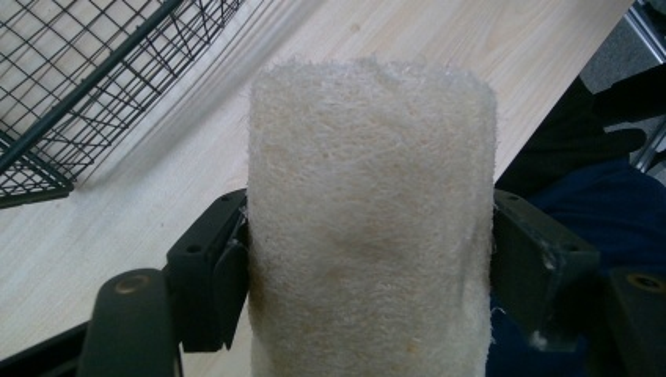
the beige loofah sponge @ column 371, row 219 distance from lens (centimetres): 6.8
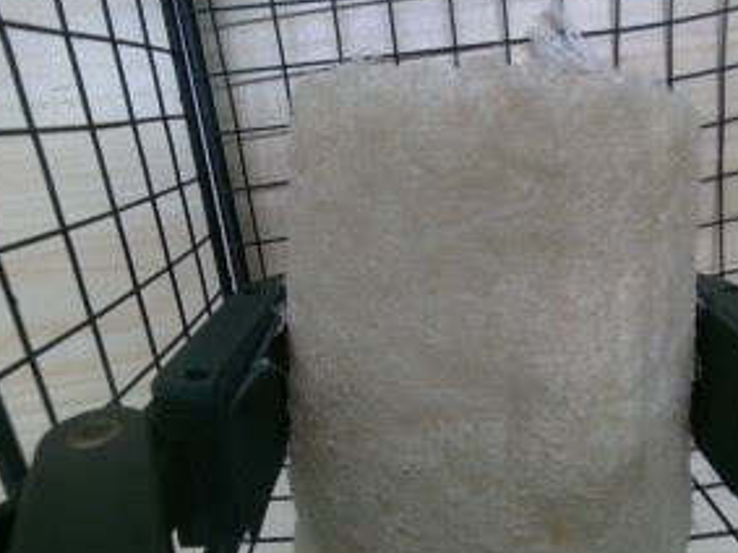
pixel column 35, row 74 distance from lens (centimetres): 13.8
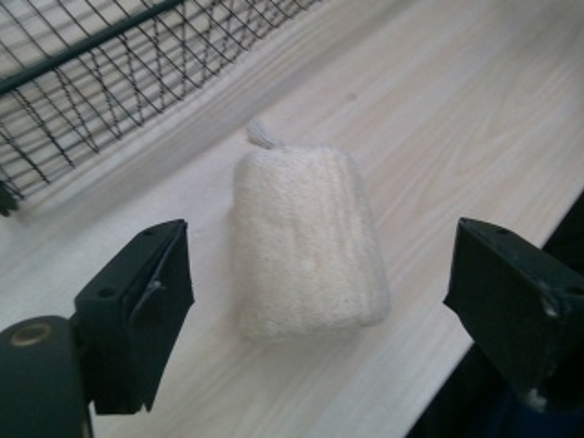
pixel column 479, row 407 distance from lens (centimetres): 27.0
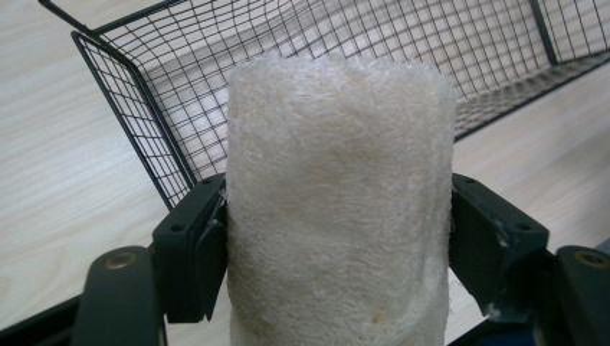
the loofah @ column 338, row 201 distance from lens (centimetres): 6.9
